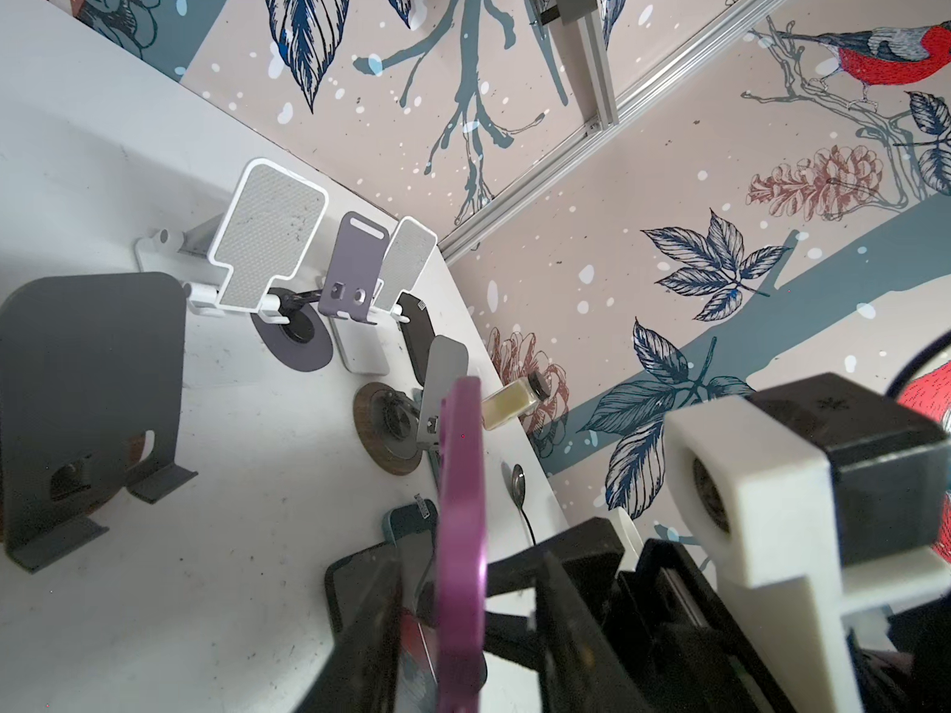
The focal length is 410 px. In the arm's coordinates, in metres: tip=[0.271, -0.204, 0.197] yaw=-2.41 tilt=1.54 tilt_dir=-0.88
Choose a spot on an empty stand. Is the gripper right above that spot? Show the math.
Empty stand: at (88, 388)
Going straight down, the gripper lands: below the image
Error right in the image ≈ -0.089 m
Error up in the image ≈ 0.075 m
Image right, in the arm's axes = (cos(yaw), sin(yaw)) = (cos(-2.41), sin(-2.41)) = (-0.744, -0.668)
Image up, in the arm's axes = (-sin(yaw), cos(yaw)) = (0.668, -0.744)
Move = error right · image right + error up · image up = -0.089 · (-0.744, -0.668) + 0.075 · (0.668, -0.744) = (0.116, 0.004) m
Goal = tip + move = (0.271, -0.204) + (0.116, 0.004) = (0.387, -0.200) m
Distance to move = √(0.116² + 0.004²) = 0.116 m
Lined up (within 0.02 m)? 0.116 ≥ 0.02, so no
